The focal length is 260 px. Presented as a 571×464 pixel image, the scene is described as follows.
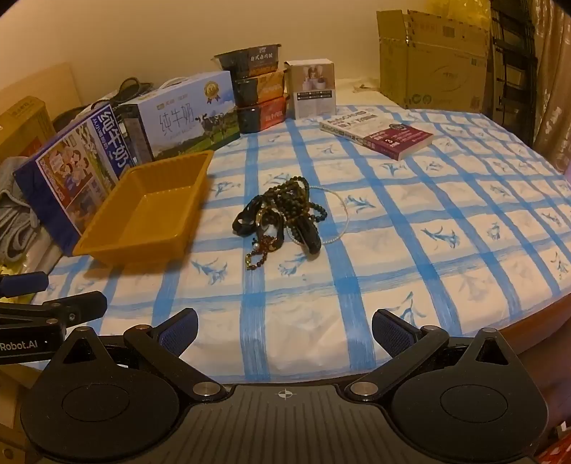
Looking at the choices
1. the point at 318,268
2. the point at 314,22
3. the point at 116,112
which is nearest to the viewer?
the point at 318,268

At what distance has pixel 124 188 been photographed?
0.482 metres

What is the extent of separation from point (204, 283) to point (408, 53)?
0.957 metres

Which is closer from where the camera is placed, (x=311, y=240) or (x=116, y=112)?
(x=311, y=240)

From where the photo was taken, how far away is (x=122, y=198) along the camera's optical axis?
1.540 ft

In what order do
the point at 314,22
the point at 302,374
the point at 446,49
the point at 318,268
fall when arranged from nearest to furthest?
the point at 302,374
the point at 318,268
the point at 446,49
the point at 314,22

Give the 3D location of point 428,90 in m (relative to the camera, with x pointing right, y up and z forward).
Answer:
(0.535, 0.538, 0.805)

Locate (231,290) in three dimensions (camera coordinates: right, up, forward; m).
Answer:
(-0.069, -0.073, 0.330)

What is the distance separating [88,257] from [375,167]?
0.603 m

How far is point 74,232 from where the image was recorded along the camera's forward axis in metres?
0.387

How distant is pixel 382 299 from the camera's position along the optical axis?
0.296 meters

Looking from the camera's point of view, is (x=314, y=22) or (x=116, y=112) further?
(x=314, y=22)

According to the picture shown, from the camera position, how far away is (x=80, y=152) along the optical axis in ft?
1.303

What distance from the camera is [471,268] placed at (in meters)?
0.309

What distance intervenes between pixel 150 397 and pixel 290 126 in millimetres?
779

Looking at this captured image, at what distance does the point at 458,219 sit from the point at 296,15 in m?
1.217

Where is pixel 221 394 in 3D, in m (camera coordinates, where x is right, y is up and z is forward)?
(-0.015, -0.037, 0.053)

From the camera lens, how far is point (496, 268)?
0.991 ft

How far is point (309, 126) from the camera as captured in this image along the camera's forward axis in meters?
0.729

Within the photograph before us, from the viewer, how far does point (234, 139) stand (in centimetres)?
71.0

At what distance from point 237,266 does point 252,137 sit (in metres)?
0.464

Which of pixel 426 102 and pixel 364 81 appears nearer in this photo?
pixel 426 102

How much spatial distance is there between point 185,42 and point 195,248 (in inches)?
47.65
